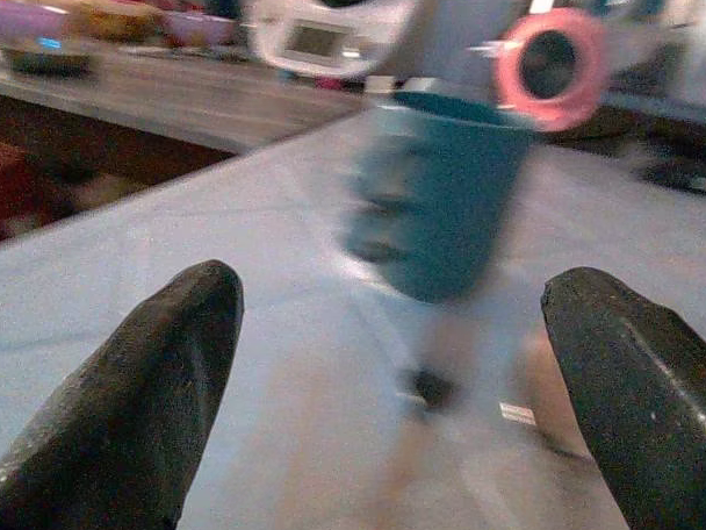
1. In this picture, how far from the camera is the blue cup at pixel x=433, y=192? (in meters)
About 0.209 meters
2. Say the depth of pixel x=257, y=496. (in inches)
About 4.9 inches
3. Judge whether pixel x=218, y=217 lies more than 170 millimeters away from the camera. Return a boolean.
True
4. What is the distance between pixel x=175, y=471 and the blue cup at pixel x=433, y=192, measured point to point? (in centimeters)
About 16.5 centimeters
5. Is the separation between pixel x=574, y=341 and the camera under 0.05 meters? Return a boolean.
False
